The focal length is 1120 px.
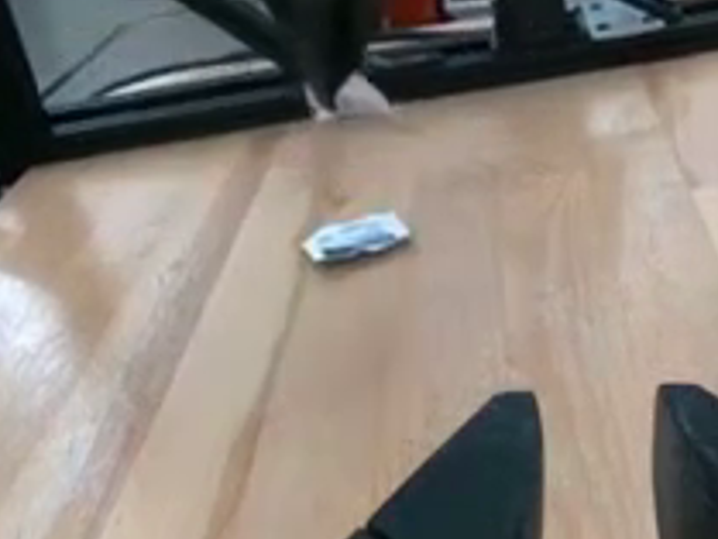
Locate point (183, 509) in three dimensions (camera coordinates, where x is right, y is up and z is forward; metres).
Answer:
(-0.059, -0.082, 0.393)

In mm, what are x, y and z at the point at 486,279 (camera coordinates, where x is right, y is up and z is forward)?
(58, -4, 492)

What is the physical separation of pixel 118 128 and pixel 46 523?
1.395 ft

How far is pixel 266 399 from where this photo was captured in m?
0.446

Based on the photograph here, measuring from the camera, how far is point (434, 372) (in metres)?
0.434

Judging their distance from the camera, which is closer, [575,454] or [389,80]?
[575,454]

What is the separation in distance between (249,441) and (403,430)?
5.9 centimetres

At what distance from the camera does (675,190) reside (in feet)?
1.743

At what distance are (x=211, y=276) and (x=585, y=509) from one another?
10.68 inches

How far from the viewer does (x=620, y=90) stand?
67.5cm

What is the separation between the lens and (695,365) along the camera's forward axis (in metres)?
0.397

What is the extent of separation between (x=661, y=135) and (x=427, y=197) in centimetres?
13.4

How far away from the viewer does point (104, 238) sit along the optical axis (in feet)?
2.109

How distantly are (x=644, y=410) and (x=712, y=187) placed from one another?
18.6 cm

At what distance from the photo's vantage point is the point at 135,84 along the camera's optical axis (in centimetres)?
84.6

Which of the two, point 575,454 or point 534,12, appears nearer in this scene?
point 575,454

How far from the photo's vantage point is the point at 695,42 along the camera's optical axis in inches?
27.73

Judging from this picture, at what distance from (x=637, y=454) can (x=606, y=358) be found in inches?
2.38

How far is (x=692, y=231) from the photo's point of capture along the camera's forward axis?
1.599 ft

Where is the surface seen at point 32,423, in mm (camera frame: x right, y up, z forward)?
(-131, -63, 472)
